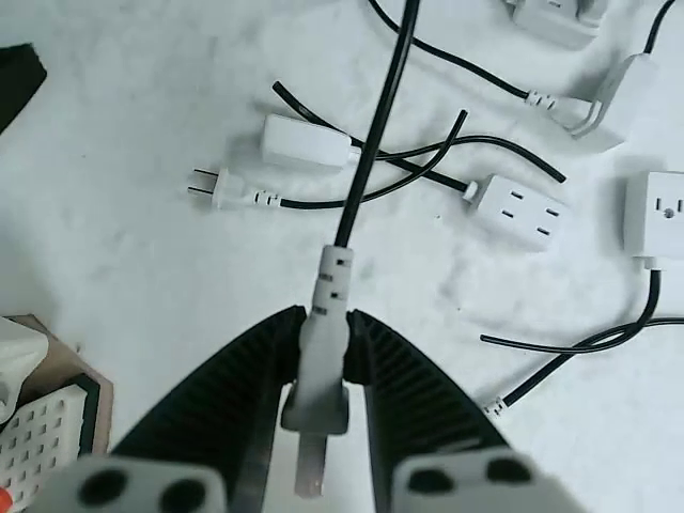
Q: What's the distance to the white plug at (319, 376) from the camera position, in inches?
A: About 4.7 inches from the camera.
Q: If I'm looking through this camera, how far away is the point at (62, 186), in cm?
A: Close to 29.8 centimeters.
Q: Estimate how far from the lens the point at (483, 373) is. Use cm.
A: Roughly 28.5 centimeters from the viewpoint.
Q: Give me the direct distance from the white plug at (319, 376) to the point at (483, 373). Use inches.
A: 7.6 inches
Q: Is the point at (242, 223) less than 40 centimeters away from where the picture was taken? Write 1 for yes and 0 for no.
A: 1
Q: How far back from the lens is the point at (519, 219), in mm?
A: Roughly 271 millimeters.
